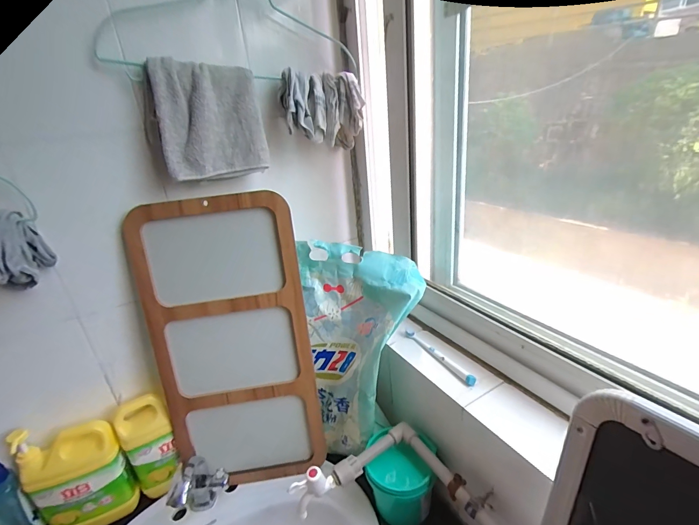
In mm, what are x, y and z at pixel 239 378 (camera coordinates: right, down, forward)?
(-221, 234, 706)

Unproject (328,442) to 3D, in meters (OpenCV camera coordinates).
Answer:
(-0.046, 0.400, 0.780)

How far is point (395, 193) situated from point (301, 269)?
0.26m

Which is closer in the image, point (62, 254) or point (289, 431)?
point (62, 254)

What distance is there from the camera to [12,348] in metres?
0.68

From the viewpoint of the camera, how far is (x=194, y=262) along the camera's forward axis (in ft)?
2.35

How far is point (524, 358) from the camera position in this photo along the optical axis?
1.852 feet

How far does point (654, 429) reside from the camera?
302mm

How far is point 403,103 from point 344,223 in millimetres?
305

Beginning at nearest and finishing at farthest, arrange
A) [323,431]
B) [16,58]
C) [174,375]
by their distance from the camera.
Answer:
[16,58] < [174,375] < [323,431]

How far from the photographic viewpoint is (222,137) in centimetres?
60.4

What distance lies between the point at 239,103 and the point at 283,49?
15.5 centimetres

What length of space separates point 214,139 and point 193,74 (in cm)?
9.9

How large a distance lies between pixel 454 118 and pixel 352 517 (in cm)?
73.9

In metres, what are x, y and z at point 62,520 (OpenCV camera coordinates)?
(-0.548, 0.494, 0.672)

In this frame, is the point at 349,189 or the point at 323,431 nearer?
the point at 323,431

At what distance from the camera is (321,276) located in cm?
75.2

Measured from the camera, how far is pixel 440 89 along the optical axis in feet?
1.96

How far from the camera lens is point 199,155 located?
0.58m

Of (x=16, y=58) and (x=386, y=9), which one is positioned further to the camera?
(x=386, y=9)

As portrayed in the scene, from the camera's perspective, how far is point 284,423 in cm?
73.6

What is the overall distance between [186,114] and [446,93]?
43.0cm

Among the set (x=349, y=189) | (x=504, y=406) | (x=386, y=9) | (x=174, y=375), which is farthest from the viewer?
(x=349, y=189)
